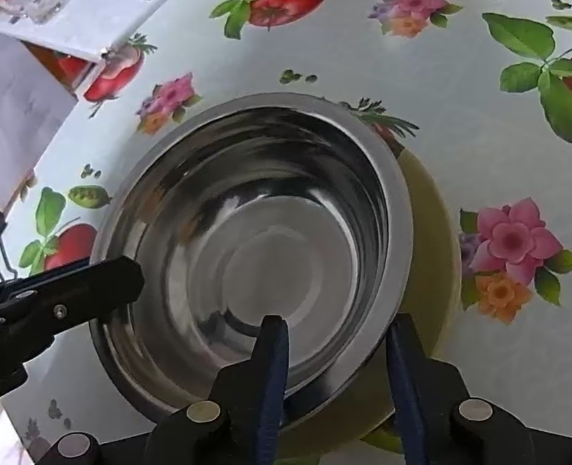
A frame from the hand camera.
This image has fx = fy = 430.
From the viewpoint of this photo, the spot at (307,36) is 0.274 m away.
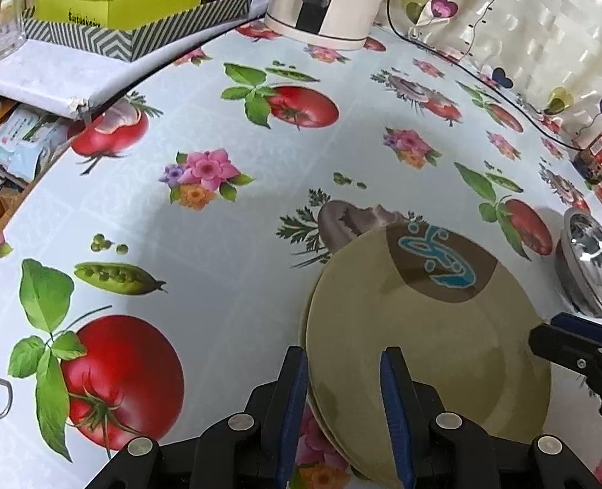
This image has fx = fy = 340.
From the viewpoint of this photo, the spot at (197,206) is 0.201 m away.
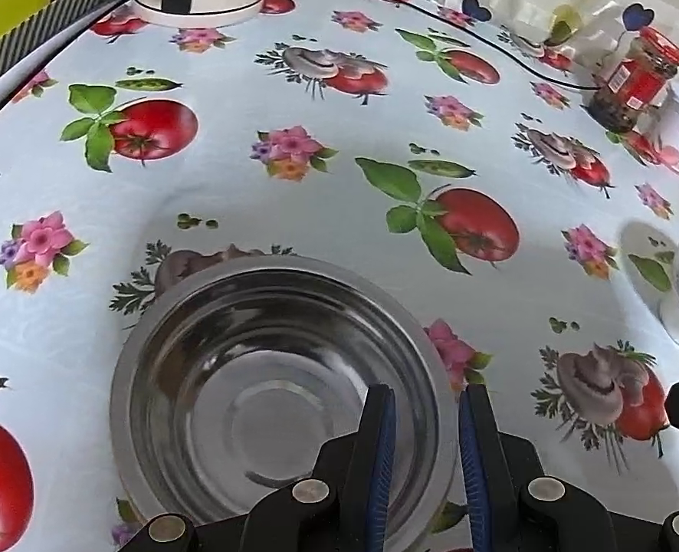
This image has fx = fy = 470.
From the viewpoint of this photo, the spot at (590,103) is 0.504 m away.
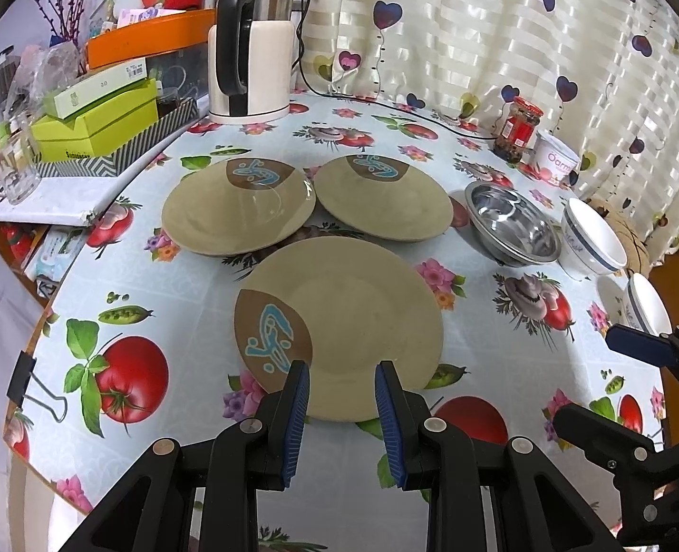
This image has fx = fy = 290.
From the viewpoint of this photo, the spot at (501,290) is 0.258 m away.
